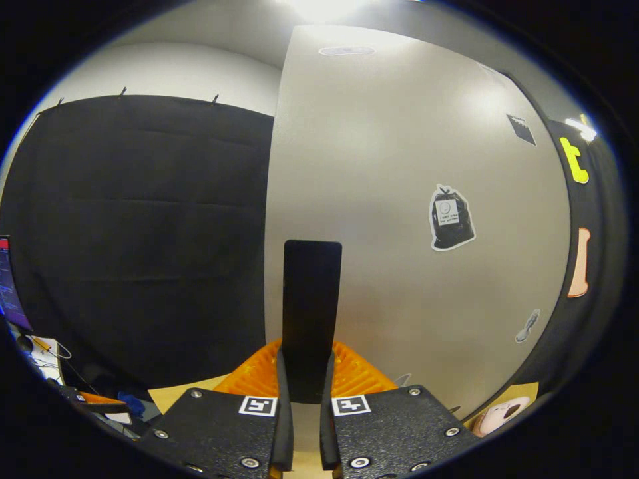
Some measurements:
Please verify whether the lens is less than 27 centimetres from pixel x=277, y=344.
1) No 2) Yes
2)
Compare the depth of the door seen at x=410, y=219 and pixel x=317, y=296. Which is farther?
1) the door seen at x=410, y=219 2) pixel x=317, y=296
1)
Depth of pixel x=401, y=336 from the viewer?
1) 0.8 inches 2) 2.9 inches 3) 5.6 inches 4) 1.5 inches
3)
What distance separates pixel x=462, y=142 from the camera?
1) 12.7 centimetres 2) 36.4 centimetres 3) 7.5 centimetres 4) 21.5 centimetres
1)
